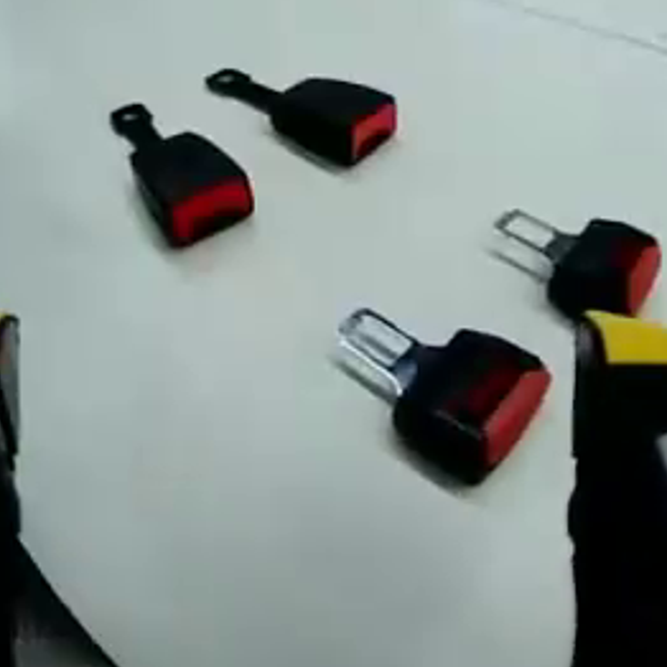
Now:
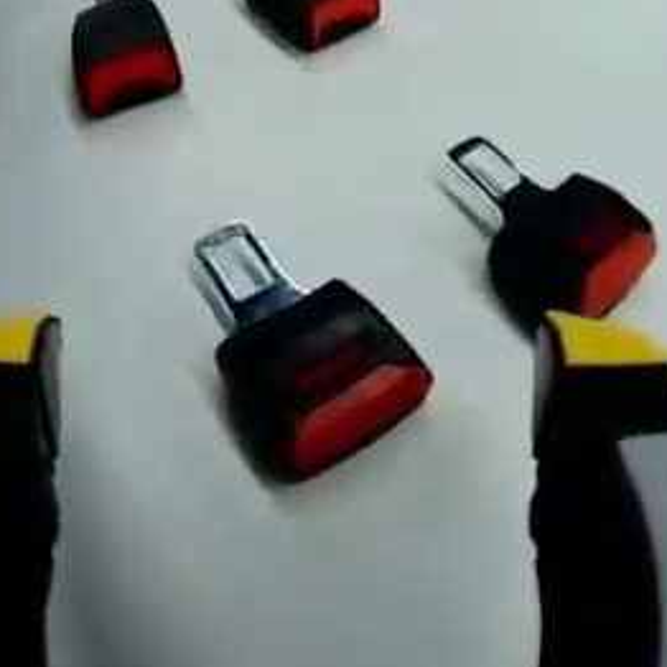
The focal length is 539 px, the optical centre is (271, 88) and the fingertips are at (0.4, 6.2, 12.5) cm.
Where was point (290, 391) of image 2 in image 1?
[466, 412]
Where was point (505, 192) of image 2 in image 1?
[546, 245]
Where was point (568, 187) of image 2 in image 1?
[590, 229]
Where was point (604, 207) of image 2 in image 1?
[621, 238]
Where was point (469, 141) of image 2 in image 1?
[508, 214]
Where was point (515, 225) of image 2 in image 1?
[559, 268]
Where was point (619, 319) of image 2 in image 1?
[655, 320]
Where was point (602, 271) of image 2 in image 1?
[633, 280]
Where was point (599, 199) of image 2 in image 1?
[615, 233]
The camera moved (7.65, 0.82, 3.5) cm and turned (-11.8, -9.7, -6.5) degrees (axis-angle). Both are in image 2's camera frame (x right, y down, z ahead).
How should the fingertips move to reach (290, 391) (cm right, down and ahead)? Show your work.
Same point in image 1: (466, 412)
Lens distortion: too large to triangulate
Estimated depth ~ 11.8 cm
Right of the camera ~ 0.5 cm
Down from the camera ~ 7.5 cm
Offset = (right, down, depth) - fingertips = (0.5, 7.5, 11.8) - (0.4, 6.2, 12.5) = (0.1, 1.3, -0.7) cm
Between the fingers? maybe
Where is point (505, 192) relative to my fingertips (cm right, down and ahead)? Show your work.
Same point in image 1: (546, 245)
Lens distortion: too large to triangulate
Estimated depth ~ 17.7 cm
Right of the camera ~ 8.3 cm
Down from the camera ~ 3.7 cm
Offset = (right, down, depth) - fingertips = (8.3, 3.7, 17.7) - (0.4, 6.2, 12.5) = (7.9, -2.5, 5.2) cm
Between the fingers? no
